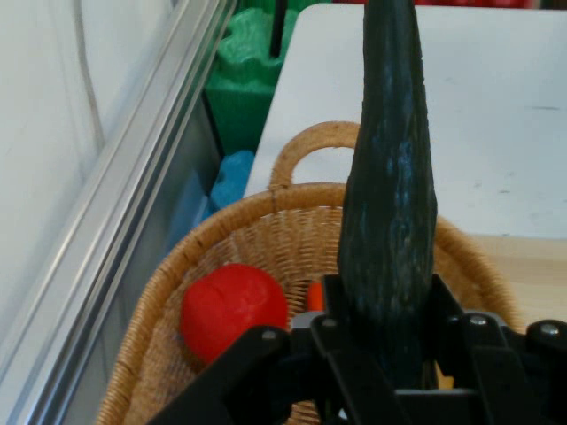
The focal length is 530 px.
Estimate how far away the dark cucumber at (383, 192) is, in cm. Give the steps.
Actual size ~ 2.6 cm
Edge pixels: (347, 191), (434, 195)
Size in pixels = sqrt((434 - 347)**2 + (195 - 191)**2) = 87 px
Depth = focal length * actual size / size in pixels = 530 * 2.6 / 87 = 15.8 cm
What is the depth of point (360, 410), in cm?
9.6
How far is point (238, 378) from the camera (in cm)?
11.5
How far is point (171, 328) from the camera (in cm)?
40.4
